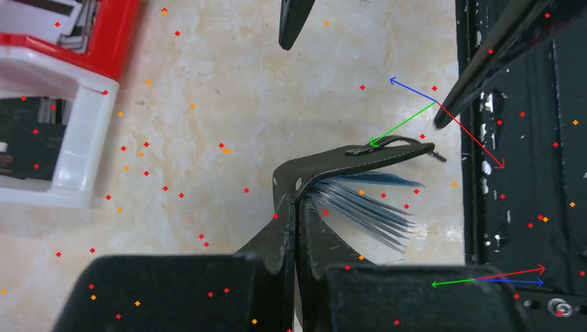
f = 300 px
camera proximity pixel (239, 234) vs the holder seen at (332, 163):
The holder seen at (332, 163).
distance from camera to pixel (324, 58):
29.2 cm.
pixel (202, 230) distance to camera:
27.2 cm.
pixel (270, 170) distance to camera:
27.7 cm.
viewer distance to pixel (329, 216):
26.2 cm.
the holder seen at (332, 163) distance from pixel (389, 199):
12.0 cm.
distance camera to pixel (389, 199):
26.1 cm.
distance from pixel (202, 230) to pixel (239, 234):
3.5 cm.
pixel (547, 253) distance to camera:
23.8 cm.
